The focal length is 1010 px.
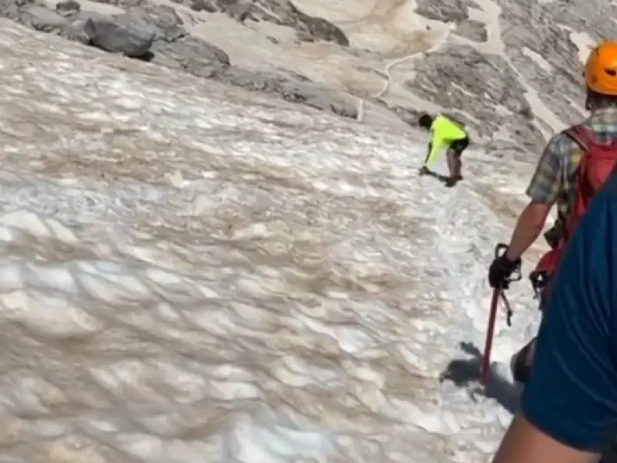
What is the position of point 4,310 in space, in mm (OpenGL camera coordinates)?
(-1940, -502, -6499)

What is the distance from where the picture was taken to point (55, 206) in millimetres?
9273

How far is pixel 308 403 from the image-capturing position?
6.44m

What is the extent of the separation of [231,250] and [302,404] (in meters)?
3.16

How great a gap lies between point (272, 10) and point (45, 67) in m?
20.5

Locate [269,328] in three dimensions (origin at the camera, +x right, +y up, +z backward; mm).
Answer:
(-292, -725, -7559)

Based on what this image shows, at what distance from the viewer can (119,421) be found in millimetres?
5411

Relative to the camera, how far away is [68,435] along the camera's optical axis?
509cm

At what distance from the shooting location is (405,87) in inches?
1256

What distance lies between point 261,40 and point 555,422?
30.2 metres

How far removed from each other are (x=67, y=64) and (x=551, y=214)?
8046mm

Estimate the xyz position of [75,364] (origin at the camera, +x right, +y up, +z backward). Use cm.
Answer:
(-137, -78, -599)

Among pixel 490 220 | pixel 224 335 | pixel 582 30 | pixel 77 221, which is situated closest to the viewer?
pixel 224 335

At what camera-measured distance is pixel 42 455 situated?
16.0 ft

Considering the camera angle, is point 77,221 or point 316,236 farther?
point 316,236

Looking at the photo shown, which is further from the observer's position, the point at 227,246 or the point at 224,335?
the point at 227,246

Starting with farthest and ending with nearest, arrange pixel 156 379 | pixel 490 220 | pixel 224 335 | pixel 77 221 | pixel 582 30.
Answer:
pixel 582 30
pixel 490 220
pixel 77 221
pixel 224 335
pixel 156 379

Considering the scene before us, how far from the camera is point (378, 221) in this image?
38.6 feet

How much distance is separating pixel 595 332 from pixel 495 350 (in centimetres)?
661

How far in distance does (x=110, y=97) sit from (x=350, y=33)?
996 inches

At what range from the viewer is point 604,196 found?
1.72 m

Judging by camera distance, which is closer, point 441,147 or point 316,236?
point 316,236

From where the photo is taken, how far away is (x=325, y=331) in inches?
307
